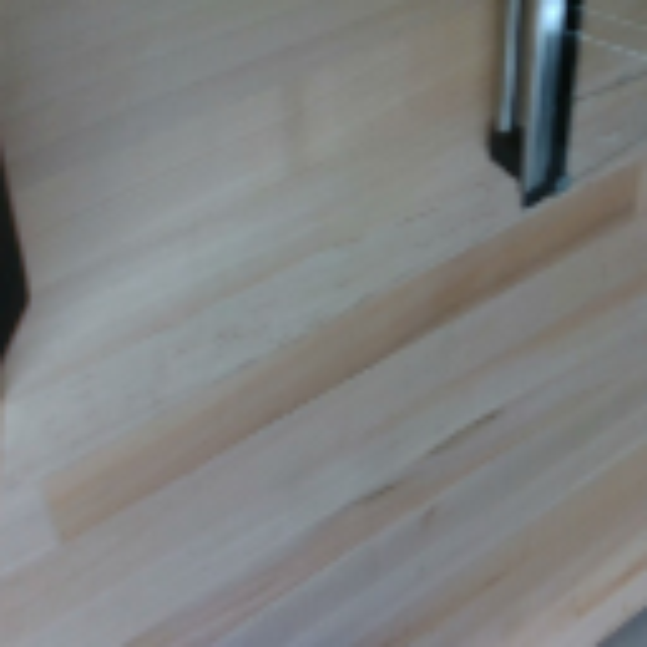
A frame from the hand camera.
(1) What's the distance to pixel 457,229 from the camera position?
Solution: Estimated at 37.6 centimeters.
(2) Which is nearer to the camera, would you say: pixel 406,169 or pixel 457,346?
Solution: Pixel 406,169 is closest.
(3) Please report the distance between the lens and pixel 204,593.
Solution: 38.8 centimeters from the camera.
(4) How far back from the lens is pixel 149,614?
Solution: 38.0 centimeters or so.
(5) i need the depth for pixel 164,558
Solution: Maybe 36.9 centimeters.
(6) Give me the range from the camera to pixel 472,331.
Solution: Maybe 40.9 centimeters.
